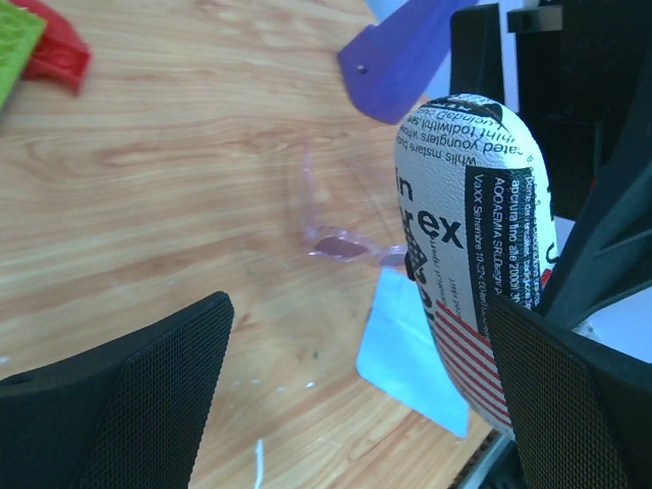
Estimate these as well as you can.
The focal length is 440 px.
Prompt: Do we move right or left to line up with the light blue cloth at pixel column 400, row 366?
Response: Right.

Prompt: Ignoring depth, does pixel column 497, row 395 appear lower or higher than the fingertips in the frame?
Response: Lower.

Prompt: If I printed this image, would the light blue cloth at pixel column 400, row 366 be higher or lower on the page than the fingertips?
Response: Lower.

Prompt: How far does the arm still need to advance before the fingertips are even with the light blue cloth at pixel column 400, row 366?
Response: 10.0 cm.

